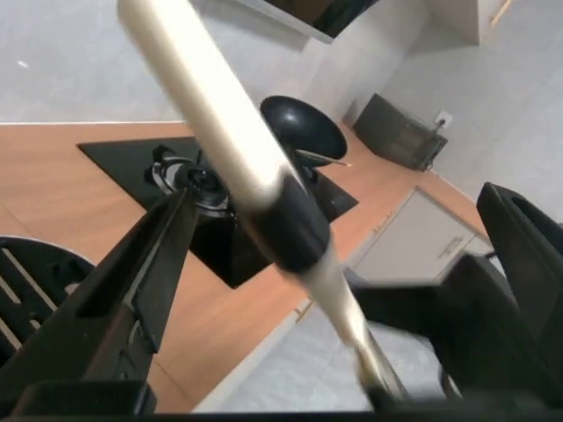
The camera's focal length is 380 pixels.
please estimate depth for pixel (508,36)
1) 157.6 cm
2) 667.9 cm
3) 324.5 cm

1

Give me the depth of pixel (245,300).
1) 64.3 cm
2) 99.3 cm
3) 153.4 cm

1

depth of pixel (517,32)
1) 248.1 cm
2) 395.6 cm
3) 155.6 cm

3

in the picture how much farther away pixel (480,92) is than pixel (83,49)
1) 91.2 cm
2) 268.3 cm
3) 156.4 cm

1

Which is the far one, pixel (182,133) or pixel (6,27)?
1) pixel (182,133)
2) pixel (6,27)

1

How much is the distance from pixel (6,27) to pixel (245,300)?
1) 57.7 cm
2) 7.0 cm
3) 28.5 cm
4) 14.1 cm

1

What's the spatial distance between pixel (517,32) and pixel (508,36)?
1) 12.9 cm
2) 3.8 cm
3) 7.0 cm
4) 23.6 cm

2

